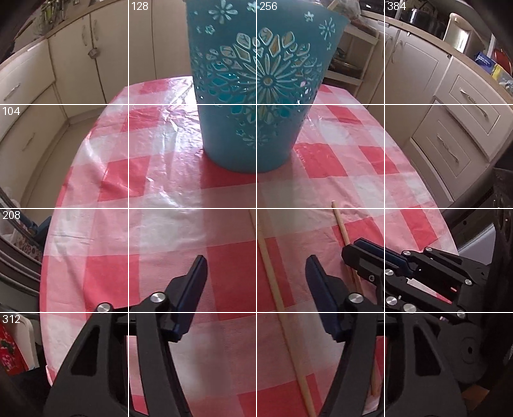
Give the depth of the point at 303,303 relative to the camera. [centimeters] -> Approximately 13.0 cm
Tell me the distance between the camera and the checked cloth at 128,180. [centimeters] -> Approximately 16.9 cm
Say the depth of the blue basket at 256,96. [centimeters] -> Approximately 11.6 cm
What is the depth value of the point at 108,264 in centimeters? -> Approximately 12.2 cm
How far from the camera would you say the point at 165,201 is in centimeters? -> Approximately 16.3 cm
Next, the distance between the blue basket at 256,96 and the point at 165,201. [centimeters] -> Approximately 11.5 cm
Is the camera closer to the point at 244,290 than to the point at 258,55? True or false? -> False
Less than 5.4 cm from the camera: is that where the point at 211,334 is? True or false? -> False
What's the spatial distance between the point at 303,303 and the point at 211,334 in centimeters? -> Approximately 6.9 cm
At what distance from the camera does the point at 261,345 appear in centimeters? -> Approximately 11.0 cm
